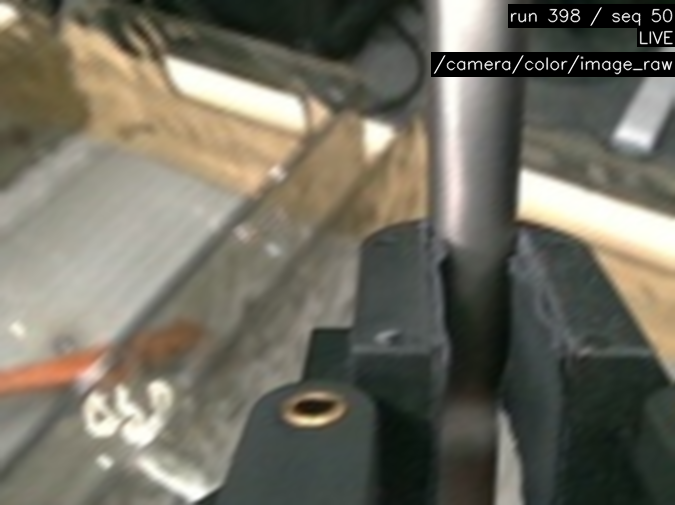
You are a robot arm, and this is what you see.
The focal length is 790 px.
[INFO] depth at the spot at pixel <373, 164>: 29cm
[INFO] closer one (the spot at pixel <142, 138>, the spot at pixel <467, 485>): the spot at pixel <467, 485>
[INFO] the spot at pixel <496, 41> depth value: 8cm
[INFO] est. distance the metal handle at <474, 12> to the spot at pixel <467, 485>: 5cm
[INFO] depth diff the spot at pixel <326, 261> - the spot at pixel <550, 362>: 21cm
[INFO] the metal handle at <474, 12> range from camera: 8cm
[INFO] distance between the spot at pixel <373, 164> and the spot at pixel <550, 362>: 22cm
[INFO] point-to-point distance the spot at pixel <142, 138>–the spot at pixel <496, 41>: 35cm
